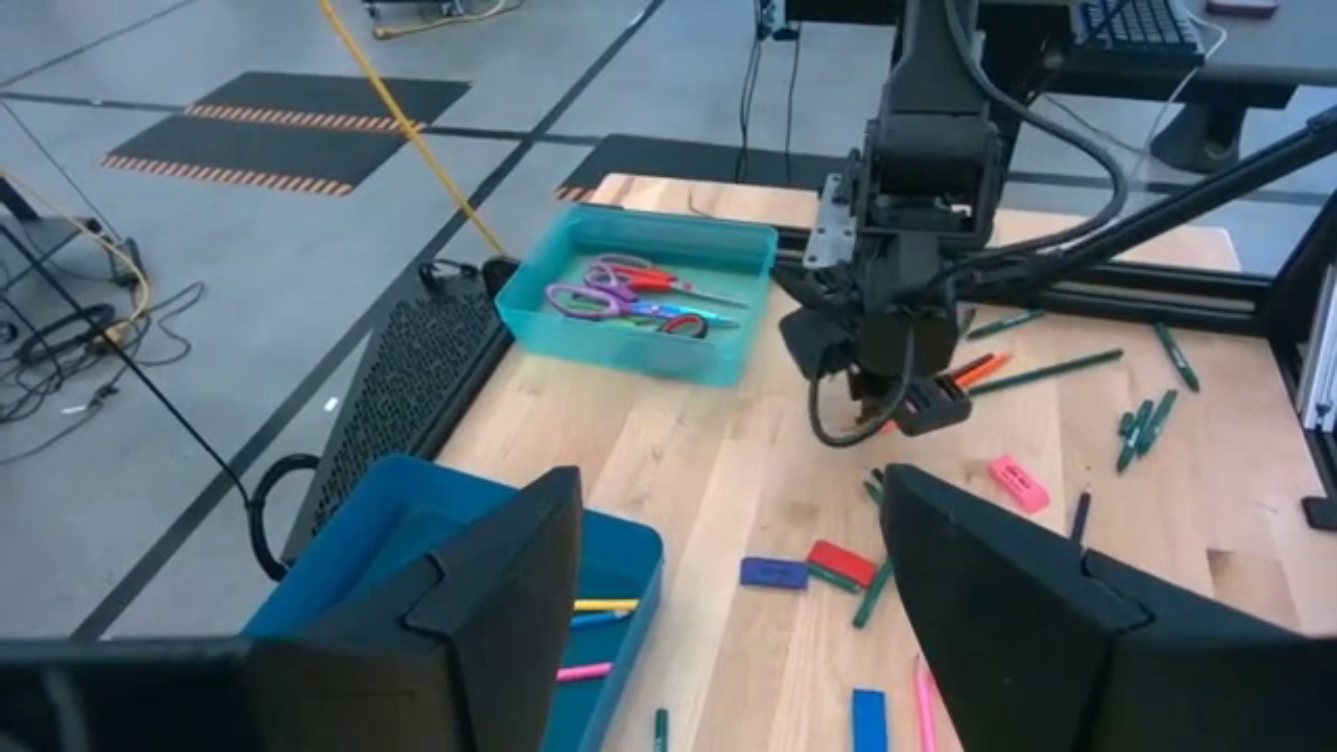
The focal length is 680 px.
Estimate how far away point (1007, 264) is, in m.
0.716
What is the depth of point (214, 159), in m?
3.105
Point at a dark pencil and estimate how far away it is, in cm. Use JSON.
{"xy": [1108, 356], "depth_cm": 64.0}
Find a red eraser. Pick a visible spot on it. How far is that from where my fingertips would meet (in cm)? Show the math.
Where the fingertips would meet: pixel (736, 500), depth ≈ 11.0 cm
Red eraser: pixel (832, 556), depth ≈ 52.1 cm
Ahead = object depth - fingertip depth = 52.1 - 11.0 = 41.1 cm
Right of the fingertips ≈ 11.2 cm
Down from the fingertips ≈ 11.5 cm
Straight-line distance = sqrt(ahead^2 + right^2 + down^2) = sqrt(41.1^2 + 11.2^2 + 11.5^2) = 44.1 cm
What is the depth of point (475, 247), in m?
2.444
